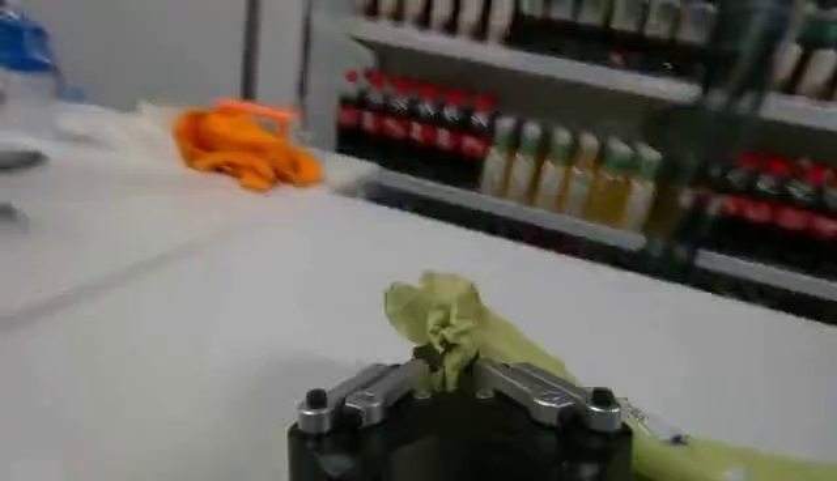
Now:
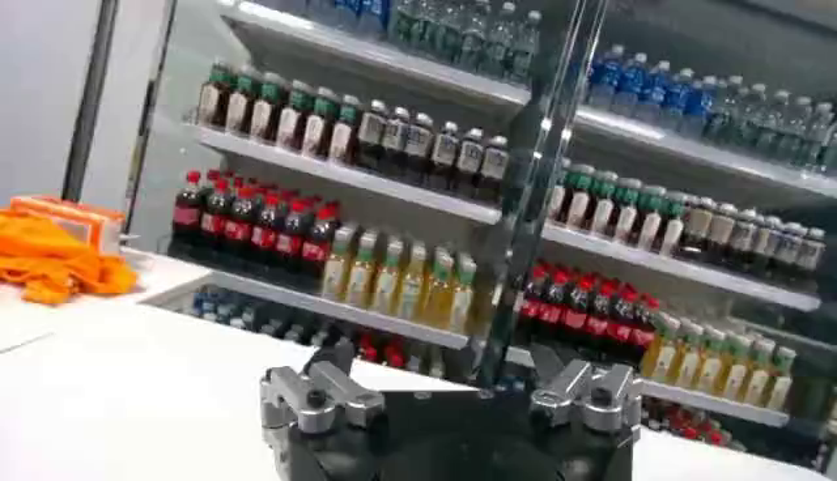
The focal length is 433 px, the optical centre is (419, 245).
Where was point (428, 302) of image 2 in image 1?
[599, 198]
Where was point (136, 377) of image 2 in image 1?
[343, 254]
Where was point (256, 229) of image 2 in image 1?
[415, 127]
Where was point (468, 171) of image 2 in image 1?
[658, 38]
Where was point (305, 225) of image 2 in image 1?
[463, 120]
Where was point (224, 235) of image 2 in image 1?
[384, 135]
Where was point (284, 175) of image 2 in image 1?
[440, 65]
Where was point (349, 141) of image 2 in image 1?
[511, 16]
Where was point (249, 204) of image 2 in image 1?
[405, 102]
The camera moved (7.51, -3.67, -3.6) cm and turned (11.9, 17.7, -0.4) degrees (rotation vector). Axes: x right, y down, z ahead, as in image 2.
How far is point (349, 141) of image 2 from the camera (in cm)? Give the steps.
Match in image 1: (511, 16)
Lens distortion: small
Without the rotation = (511, 16) rotated by (-11.9, -17.7, 0.4) degrees = (375, 124)
Disparity in x = 375 − 349 = 26 px
Pixels from centre = 375 − 419 = -44 px
Depth = (focal length × move right − pixels from centre × move ahead) / disparity = (433 × 7.51 − (-44) × (-3.6)) / 26 = (3251.83 − 158.4) / 26 = 3093.43 / 26 = 119.0 cm
